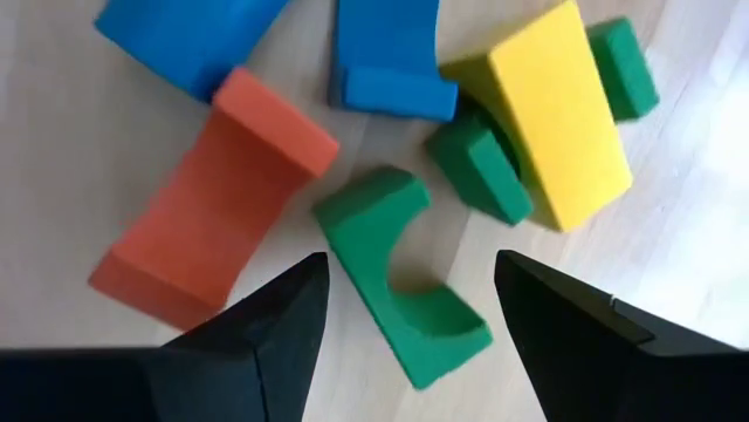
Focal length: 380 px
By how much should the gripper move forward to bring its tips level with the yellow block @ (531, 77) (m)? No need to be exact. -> 0.01
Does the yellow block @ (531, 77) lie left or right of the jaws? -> right
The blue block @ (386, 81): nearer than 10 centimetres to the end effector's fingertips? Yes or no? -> yes
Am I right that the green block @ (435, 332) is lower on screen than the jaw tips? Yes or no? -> yes
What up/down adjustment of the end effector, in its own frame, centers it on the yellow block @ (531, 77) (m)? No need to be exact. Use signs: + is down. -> -0.05
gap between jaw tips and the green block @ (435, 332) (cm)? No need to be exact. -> 2
